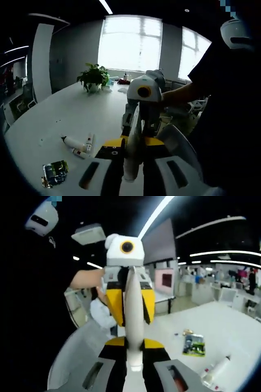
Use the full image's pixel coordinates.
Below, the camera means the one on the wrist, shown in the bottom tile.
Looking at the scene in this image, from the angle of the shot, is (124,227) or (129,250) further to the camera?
(124,227)

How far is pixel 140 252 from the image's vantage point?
0.16 meters

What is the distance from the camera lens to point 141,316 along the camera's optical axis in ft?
0.31

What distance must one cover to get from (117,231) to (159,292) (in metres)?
2.75

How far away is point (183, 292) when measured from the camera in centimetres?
329.1

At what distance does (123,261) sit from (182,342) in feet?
1.45

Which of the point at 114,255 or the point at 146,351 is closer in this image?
the point at 146,351

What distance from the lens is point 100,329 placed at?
35.4 cm

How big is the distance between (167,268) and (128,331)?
2.391ft

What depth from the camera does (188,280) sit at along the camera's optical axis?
9.299 feet

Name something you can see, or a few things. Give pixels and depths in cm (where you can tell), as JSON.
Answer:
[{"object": "white tube", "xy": [134, 314], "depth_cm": 9.2}, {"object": "desk", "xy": [228, 322]}, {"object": "printed packet", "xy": [194, 345], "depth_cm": 30.2}]

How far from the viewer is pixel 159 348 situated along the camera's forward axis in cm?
7.9

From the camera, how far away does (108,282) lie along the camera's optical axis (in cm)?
14.1

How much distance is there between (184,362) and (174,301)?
3.02 meters

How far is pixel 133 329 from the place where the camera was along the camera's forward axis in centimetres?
9.3

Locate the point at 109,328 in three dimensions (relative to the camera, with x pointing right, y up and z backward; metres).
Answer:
(-0.260, -0.301, -0.804)

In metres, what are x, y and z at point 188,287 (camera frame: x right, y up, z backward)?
(2.194, 0.439, -3.047)

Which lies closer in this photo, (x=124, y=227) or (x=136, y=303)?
(x=136, y=303)
